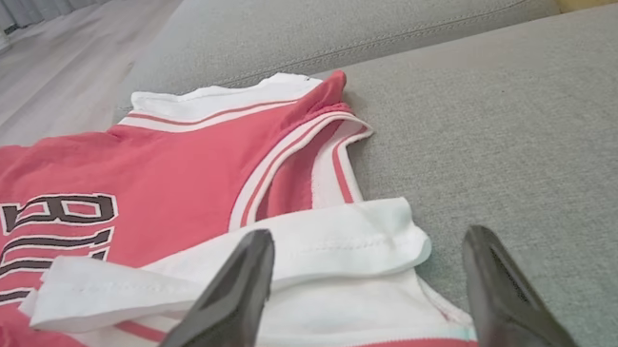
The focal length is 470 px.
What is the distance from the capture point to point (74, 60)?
2.41 m

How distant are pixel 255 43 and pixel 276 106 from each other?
291 mm

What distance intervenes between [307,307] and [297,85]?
0.23m

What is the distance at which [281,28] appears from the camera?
58.1cm

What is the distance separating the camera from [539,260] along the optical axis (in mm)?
156

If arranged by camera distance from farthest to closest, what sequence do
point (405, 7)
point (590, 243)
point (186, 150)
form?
point (405, 7), point (186, 150), point (590, 243)

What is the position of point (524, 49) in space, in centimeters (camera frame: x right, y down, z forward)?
(14.1, -8.2, 30.1)

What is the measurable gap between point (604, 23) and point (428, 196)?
223 mm

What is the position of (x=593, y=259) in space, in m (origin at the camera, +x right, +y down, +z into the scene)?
(0.097, 0.029, 0.149)

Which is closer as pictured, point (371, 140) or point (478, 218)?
point (478, 218)

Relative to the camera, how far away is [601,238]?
15.6cm

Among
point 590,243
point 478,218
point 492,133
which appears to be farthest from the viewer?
point 492,133

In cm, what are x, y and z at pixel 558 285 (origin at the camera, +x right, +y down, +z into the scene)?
(8.3, 3.7, 14.6)

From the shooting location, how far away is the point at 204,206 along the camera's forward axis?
0.757ft

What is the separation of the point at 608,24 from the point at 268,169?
0.859ft

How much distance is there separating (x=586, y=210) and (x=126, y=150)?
0.26m

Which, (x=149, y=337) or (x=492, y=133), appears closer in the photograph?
(x=149, y=337)

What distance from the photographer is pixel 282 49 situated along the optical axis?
555 millimetres

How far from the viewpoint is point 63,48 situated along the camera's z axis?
2725mm

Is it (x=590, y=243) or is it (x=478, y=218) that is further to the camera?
(x=478, y=218)

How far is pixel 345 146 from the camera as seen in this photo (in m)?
0.22

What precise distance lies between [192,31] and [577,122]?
54.7 cm

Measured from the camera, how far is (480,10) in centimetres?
51.8
